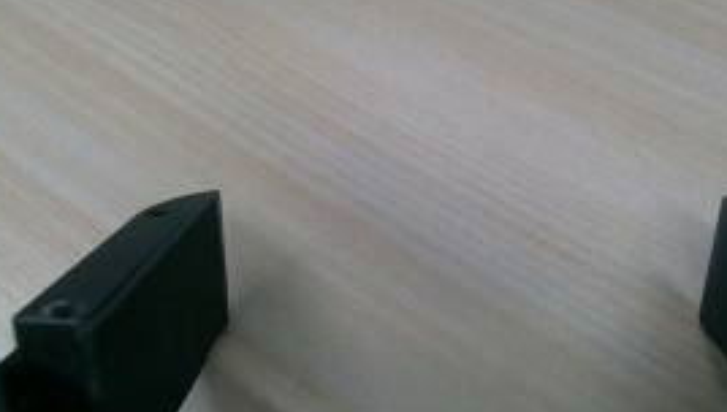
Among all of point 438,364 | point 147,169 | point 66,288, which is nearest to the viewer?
point 66,288

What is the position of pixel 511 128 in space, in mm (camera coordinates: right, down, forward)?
(30, -16, 118)

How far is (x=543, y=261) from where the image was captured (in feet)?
0.343

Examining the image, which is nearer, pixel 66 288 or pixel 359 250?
pixel 66 288

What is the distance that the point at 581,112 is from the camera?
4.66 inches

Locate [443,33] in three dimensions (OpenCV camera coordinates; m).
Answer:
(0.018, -0.039, 0.130)

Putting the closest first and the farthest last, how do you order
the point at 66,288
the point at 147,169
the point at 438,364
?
the point at 66,288 → the point at 438,364 → the point at 147,169

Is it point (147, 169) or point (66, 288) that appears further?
point (147, 169)

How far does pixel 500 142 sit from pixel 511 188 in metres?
0.011

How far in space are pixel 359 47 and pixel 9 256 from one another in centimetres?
7.9

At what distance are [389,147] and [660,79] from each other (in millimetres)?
61

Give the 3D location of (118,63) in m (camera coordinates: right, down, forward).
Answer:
(-0.053, -0.031, 0.130)

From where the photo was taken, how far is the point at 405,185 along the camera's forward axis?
0.113 metres

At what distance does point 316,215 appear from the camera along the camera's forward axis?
11.1cm

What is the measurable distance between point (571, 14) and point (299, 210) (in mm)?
77

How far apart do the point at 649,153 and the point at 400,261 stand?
5.5 cm

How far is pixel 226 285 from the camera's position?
0.337 ft

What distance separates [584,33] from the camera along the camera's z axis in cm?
12.8

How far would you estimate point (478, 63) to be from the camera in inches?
4.94

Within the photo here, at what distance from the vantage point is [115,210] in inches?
4.50

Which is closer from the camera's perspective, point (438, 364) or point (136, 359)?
point (136, 359)

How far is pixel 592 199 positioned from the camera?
110mm
